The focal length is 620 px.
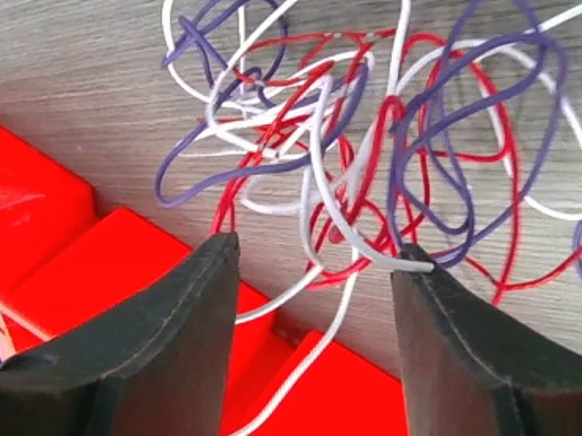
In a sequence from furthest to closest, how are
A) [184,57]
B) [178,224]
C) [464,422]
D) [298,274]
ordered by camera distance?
[178,224] → [298,274] → [184,57] → [464,422]

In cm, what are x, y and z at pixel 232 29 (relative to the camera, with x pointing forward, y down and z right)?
(21.0, -6.5, -2.0)

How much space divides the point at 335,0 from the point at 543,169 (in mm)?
79

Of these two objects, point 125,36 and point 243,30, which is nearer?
point 243,30

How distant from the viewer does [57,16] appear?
260 millimetres

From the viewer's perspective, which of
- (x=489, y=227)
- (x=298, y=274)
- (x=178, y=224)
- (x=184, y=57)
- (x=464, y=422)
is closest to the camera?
(x=464, y=422)

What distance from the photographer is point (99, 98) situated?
0.922ft

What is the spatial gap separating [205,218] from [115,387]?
23.1 cm

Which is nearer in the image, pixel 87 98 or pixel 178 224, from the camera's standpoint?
pixel 87 98

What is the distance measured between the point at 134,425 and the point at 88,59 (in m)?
0.23

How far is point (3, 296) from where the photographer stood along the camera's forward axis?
0.28m

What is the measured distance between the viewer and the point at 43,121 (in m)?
0.32

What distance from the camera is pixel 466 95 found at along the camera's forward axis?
17.5cm

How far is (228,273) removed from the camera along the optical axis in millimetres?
137

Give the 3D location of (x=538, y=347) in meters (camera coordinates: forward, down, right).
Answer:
(0.083, 0.017, 0.034)

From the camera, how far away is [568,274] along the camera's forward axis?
0.20m

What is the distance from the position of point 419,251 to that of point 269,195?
13.1 centimetres

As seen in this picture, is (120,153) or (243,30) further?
(120,153)

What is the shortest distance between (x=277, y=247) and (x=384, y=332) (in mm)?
60

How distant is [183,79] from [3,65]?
0.12 metres

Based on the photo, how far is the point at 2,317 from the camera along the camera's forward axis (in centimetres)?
29.3

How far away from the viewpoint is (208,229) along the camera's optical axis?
300 mm

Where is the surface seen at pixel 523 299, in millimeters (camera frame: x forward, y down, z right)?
(215, 29, 82)
